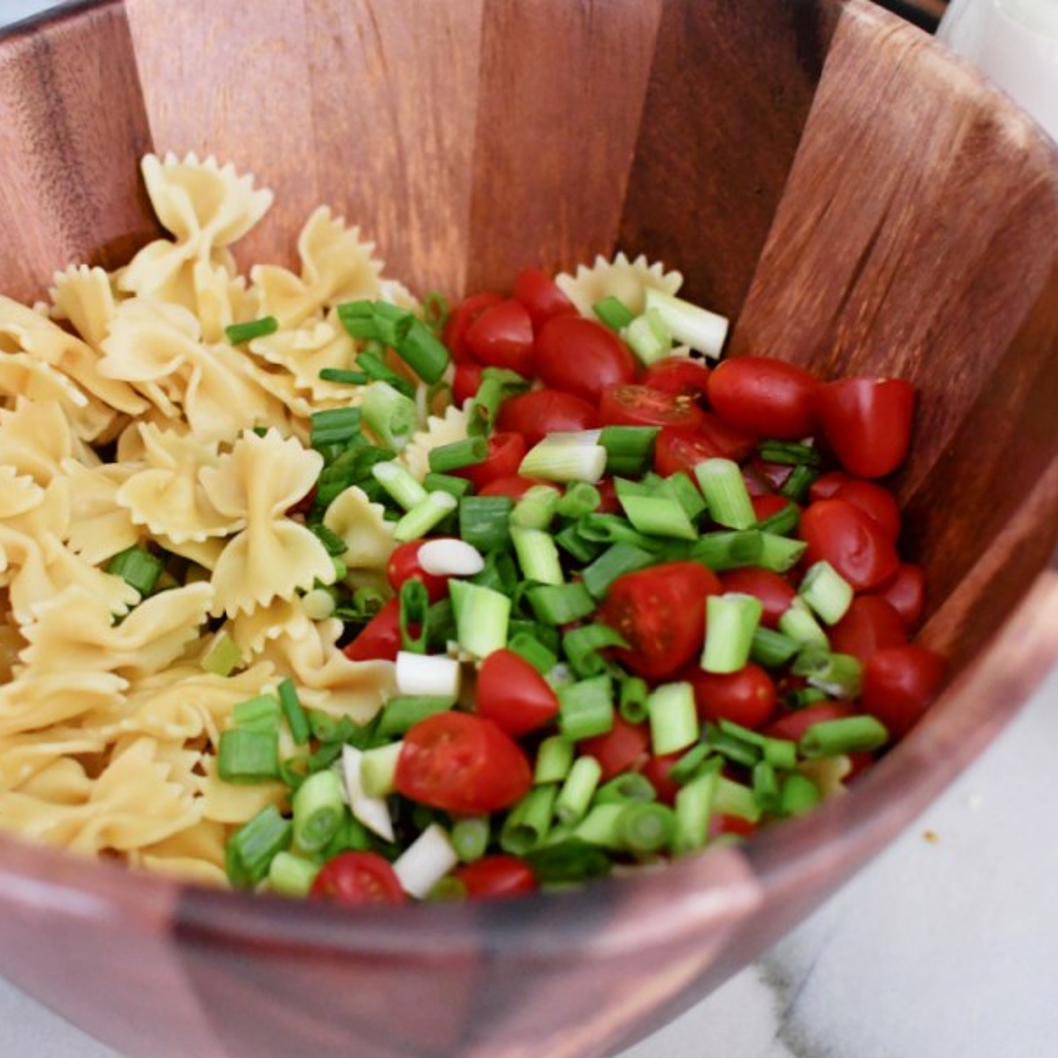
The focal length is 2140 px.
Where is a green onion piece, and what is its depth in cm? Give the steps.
Position in the image: (566, 458)
Endpoints: (519, 463), (604, 453)
Span in the image = sqrt((604 - 519)^2 + (463 - 453)^2) = 86 px
Physical span: about 1.8 cm
Distance from the camera = focal length * physical span / span in the image = 2140 * 1.8 / 86 = 44.8 cm
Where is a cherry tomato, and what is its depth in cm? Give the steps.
Position in the image: (462, 764)
Endpoints: (399, 754), (533, 776)
Span in the image = sqrt((533 - 399)^2 + (776 - 754)^2) = 136 px
Physical span: about 2.4 cm
Distance from the camera = focal length * physical span / span in the image = 2140 * 2.4 / 136 = 37.8 cm
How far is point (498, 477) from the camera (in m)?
0.449
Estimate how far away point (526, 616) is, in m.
0.418
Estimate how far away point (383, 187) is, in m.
0.478
